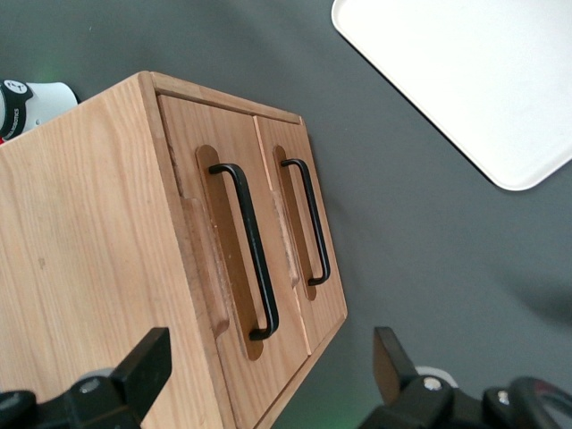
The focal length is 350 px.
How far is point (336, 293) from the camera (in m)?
0.549
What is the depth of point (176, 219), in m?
0.274
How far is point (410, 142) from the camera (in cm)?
50.5
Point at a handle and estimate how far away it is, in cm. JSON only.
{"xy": [241, 185], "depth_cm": 30.8}
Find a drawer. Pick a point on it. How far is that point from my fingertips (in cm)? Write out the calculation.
Where the fingertips would meet: at (268, 333), depth ≈ 15.5 cm
Drawer: at (207, 136), depth ≈ 33.1 cm
Ahead = object depth - fingertip depth = 33.1 - 15.5 = 17.6 cm
Right of the fingertips ≈ -6.9 cm
Down from the fingertips ≈ -12.9 cm
Distance = sqrt(ahead^2 + right^2 + down^2) = sqrt(17.6^2 + (-6.9)^2 + (-12.9)^2) = 22.9 cm
